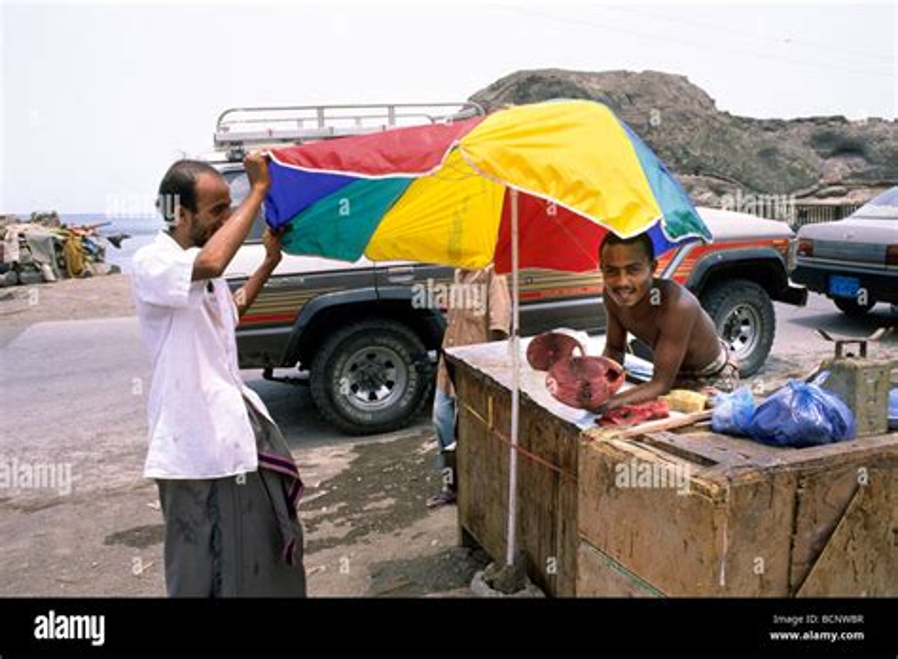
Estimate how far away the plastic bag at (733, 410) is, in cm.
255.3
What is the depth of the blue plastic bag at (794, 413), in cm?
242.6
